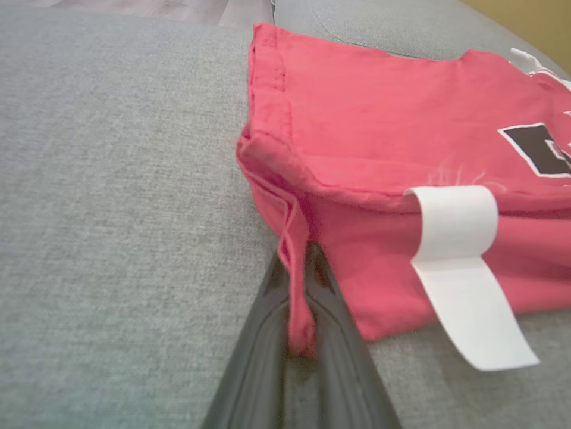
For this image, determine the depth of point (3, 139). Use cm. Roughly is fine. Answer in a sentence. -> Along the camera's viewing axis, point (3, 139) is 11 centimetres out.
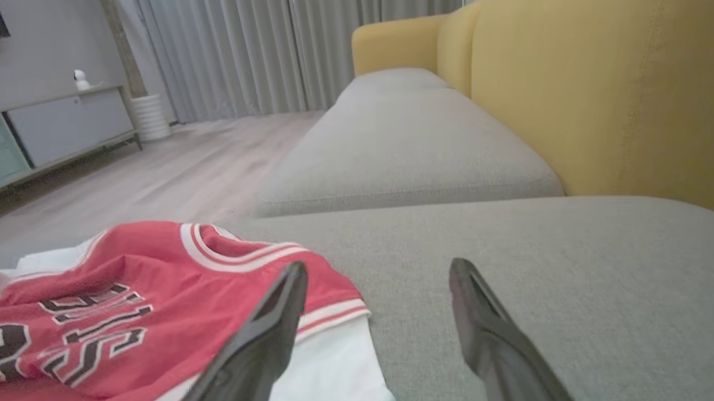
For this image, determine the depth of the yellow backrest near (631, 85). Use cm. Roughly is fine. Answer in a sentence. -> Along the camera's viewing axis, the yellow backrest near (631, 85) is 47 centimetres out.
